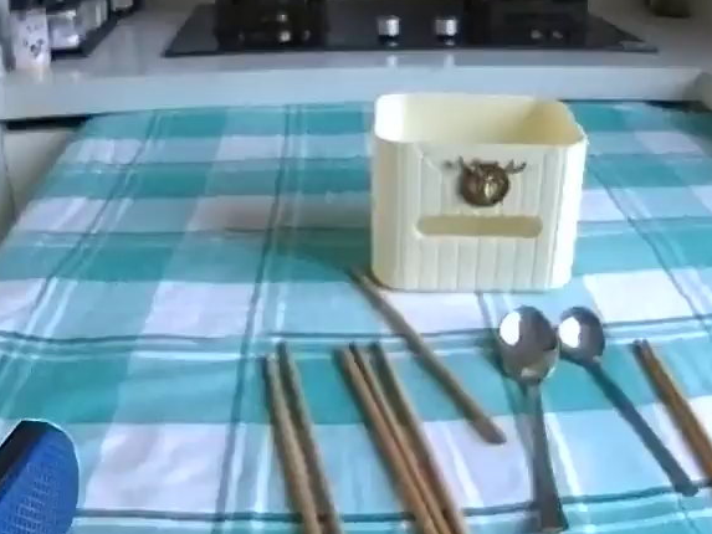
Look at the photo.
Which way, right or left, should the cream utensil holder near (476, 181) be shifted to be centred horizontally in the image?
Left
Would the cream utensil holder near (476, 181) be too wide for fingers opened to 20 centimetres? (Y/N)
N
